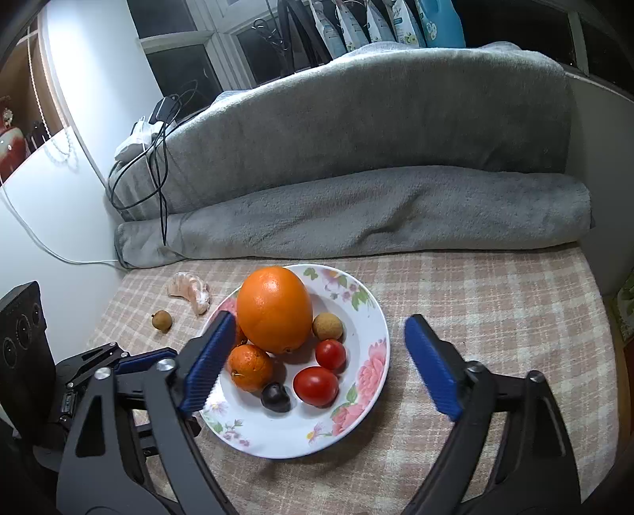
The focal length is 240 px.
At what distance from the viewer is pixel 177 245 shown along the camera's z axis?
371mm

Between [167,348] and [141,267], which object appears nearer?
[167,348]

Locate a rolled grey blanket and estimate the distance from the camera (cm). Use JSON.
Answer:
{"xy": [356, 206], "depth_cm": 25.9}

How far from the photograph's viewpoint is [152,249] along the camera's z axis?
407mm

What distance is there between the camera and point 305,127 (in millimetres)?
241

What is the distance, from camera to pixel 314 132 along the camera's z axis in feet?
0.797

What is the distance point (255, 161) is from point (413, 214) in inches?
7.89

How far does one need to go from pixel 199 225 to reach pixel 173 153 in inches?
4.80

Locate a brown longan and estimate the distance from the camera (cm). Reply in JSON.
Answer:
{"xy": [327, 326], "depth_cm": 19.2}

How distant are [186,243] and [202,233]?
54mm

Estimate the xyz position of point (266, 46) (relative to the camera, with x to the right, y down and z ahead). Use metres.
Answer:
(-0.230, -0.893, 0.772)

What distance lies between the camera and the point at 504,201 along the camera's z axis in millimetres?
188

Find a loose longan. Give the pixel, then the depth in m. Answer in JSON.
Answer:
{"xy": [162, 320], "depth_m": 0.273}

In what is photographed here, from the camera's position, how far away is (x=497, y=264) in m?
0.201

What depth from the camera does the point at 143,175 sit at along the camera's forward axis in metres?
0.350

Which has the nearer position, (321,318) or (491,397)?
(491,397)

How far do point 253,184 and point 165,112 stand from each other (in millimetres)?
305

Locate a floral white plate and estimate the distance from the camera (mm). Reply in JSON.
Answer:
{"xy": [368, 317], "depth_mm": 185}

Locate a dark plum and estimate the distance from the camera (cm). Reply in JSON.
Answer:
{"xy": [275, 396], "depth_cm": 16.5}

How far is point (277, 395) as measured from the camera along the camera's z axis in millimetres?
165

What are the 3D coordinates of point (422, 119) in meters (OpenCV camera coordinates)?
(0.103, -0.129, 0.200)

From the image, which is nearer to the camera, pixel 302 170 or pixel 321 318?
pixel 321 318
